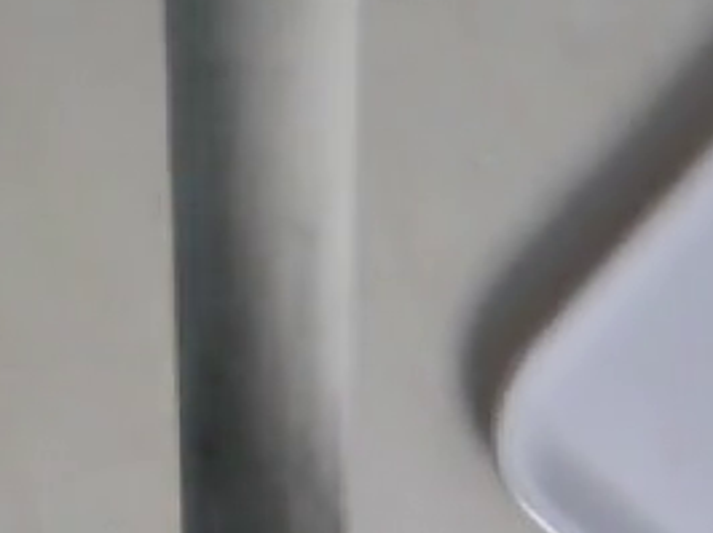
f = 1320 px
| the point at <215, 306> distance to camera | 103 mm. |
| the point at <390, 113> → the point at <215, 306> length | 186 mm. |
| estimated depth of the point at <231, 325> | 103 mm. |
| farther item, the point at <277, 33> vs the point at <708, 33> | The point at <708, 33>. |
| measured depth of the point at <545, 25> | 291 mm. |
